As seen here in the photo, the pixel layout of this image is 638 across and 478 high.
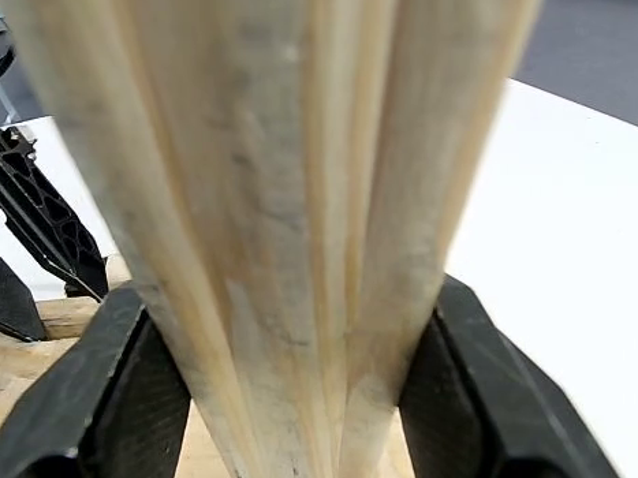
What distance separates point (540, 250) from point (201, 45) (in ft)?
0.79

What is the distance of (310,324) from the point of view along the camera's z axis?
2.35 inches

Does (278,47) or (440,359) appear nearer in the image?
(278,47)

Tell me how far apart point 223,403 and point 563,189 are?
0.27 meters

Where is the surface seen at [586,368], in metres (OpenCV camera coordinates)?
(0.113, 0.055, 0.183)

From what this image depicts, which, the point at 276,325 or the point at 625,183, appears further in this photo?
the point at 625,183

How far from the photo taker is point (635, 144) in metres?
0.30

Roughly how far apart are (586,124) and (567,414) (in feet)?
1.09

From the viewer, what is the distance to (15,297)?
21.5 centimetres

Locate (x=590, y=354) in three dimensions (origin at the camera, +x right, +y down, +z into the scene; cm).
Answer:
(11.8, 5.0, 18.8)

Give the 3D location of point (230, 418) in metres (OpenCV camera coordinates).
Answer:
(-0.017, 0.034, 0.077)

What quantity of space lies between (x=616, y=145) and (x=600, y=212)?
7.8 cm

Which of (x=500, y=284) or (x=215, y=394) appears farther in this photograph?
(x=500, y=284)

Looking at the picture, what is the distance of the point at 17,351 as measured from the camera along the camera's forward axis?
0.21 m

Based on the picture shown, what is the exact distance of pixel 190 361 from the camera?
2.61 inches

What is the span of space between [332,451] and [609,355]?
0.16 m

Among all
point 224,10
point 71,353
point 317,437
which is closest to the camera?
point 224,10

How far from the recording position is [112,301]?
0.07 meters

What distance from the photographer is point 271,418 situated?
0.08m

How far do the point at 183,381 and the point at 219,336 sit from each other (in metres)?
0.02

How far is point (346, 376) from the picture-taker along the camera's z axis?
0.07 m

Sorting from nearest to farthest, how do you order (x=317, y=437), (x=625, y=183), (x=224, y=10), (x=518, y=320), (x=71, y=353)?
(x=224, y=10) → (x=71, y=353) → (x=317, y=437) → (x=518, y=320) → (x=625, y=183)

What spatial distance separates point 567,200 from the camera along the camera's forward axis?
265 millimetres
